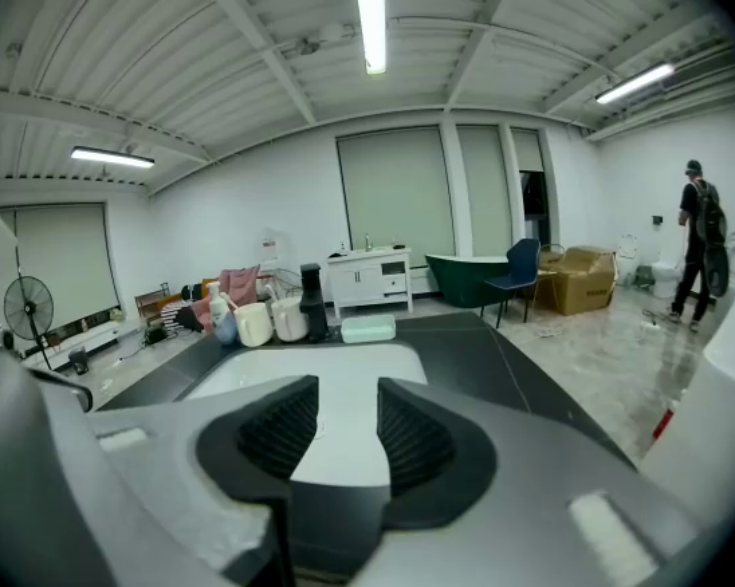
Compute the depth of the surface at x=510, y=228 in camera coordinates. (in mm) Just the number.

2834

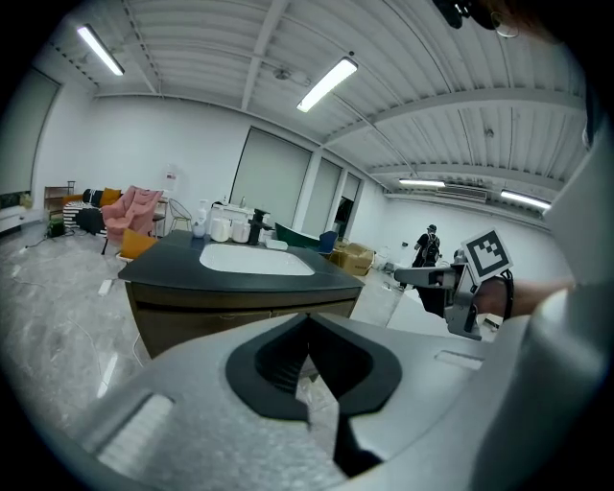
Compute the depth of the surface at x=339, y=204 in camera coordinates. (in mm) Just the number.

4007

